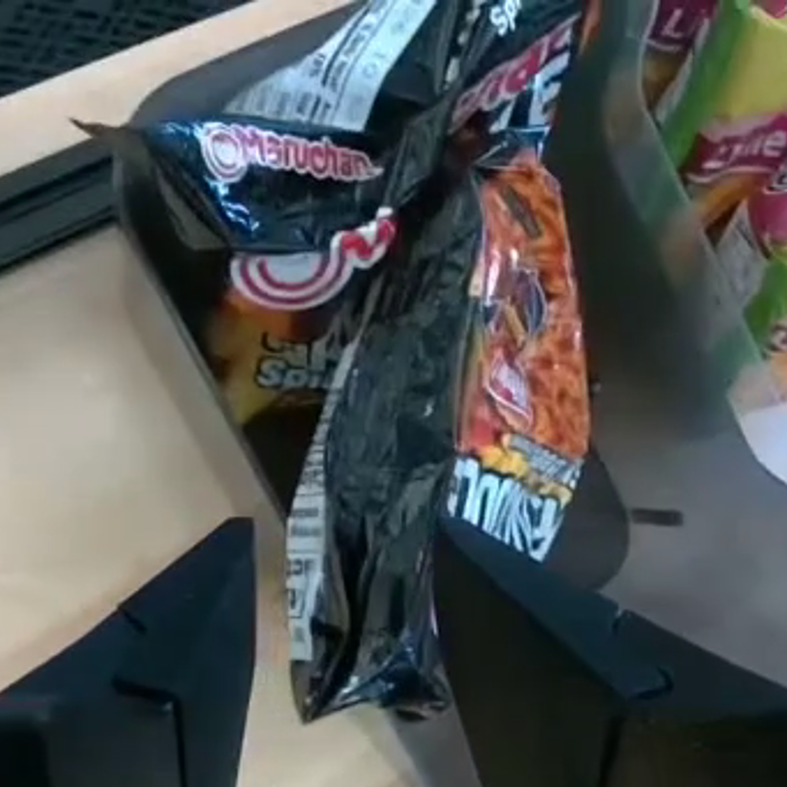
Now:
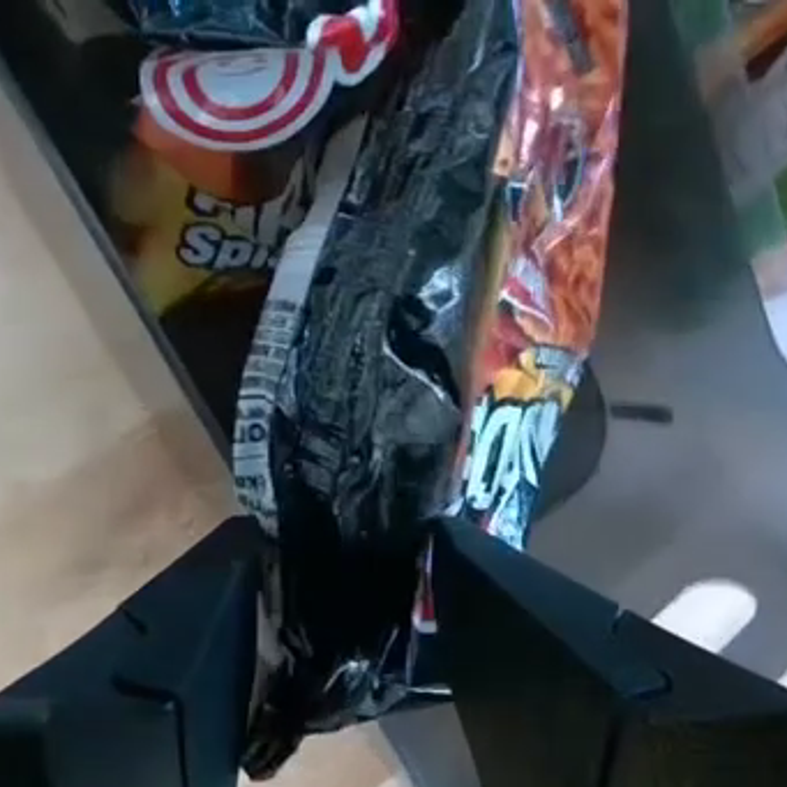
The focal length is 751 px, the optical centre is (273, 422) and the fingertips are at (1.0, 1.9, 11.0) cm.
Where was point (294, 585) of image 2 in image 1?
[328, 609]
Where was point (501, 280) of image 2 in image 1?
[480, 373]
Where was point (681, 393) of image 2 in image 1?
[689, 499]
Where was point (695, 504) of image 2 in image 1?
[707, 599]
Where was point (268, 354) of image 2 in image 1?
[316, 448]
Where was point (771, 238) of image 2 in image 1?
[748, 358]
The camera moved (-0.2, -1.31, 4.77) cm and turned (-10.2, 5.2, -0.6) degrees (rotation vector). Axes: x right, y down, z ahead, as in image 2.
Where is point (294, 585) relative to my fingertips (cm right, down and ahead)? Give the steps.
Match in image 1: (328, 609)
Lens distortion: small
Without the rotation = (328, 609) rotated by (10.2, -5.2, 0.6) degrees = (258, 471)
Parallax in y = 471 - 585 = -114 px
Pixels from centre = 471 - 422 = 49 px
Depth = (focal length × move down - pixels from centre × move ahead) / parallax = (751 × (-1.31) - 49 × 4.77) / (-114) = (-983.81 - 233.73) / (-114) = -1217.54 / (-114) = 10.7 cm
Right of the camera = (x - centre x) × depth / focal length = (294 - 273) × 10.7 / 751 = 0.3 cm
Down from the camera = (y - centre y) × depth / focal length = (585 - 422) × 10.7 / 751 = 2.3 cm
From the fingertips = (right, down, depth) - fingertips = (0.3, 2.3, 10.7) - (1.0, 1.9, 11.0) = (-0.7, 0.4, -0.3) cm
Would the fingertips close on that exact spot? yes
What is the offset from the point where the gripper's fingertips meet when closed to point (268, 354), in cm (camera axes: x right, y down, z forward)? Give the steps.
Match in image 1: (316, 448)
Lens distortion: small
Without the rotation = (316, 448) rotated by (10.2, -5.2, 0.6) degrees = (248, 314)
Parallax in y = 314 - 354 = -40 px
Pixels from centre = 314 - 422 = -108 px
Depth = (focal length × move down - pixels from centre × move ahead) / parallax = (751 × (-1.31) - (-108) × 4.77) / (-40) = (-983.81 - (-515.16)) / (-40) = -468.65 / (-40) = 11.7 cm
Right of the camera = (x - centre x) × depth / focal length = (268 - 273) × 11.7 / 751 = -0.1 cm
Down from the camera = (y - centre y) × depth / focal length = (354 - 422) × 11.7 / 751 = -1.1 cm
From the fingertips = (right, down, depth) - fingertips = (-0.1, -1.1, 11.7) - (1.0, 1.9, 11.0) = (-1.1, -3.0, 0.7) cm
Would the fingertips close on that exact spot? no
